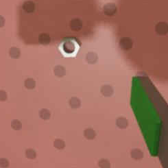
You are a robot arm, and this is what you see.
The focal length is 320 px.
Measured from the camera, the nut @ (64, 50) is 22.1 cm away.
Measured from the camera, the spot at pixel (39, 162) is 25.8 cm away.
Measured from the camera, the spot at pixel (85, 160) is 25.0 cm away.
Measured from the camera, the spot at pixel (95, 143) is 24.4 cm away.
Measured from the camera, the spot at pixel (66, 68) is 23.0 cm away.
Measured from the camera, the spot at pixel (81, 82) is 23.1 cm away.
